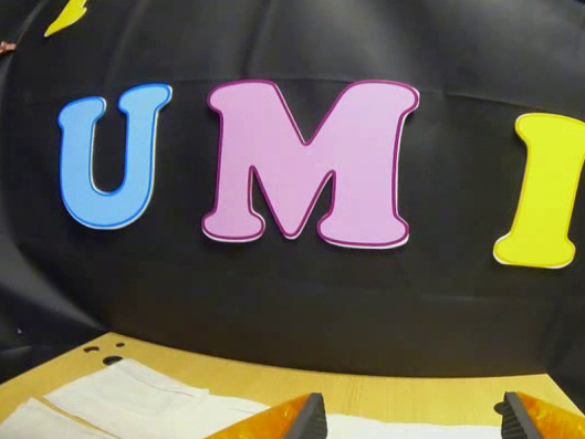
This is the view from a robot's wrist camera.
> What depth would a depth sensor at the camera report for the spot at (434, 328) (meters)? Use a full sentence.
The camera sees the spot at (434, 328) at a depth of 0.57 m.
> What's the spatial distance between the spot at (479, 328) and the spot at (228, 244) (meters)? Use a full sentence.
The vector from the spot at (479, 328) to the spot at (228, 244) has a length of 0.49 m.
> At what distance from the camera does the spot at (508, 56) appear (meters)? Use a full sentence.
The spot at (508, 56) lies at roughly 0.46 m from the camera.
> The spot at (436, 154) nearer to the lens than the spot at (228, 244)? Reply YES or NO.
YES
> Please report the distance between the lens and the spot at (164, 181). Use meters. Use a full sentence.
The picture puts the spot at (164, 181) at a depth of 0.63 m.
